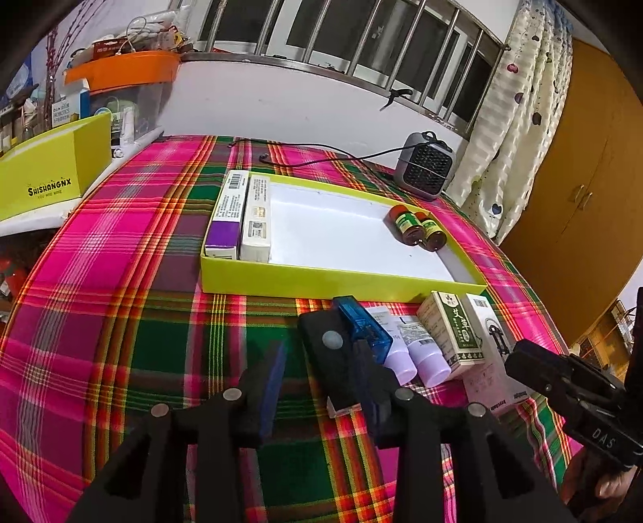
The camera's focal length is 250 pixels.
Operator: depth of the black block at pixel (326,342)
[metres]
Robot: 0.143
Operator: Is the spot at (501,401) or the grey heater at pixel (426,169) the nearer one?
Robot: spot at (501,401)
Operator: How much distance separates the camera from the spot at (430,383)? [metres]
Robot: 0.151
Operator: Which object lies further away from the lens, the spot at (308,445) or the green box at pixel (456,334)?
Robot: green box at pixel (456,334)
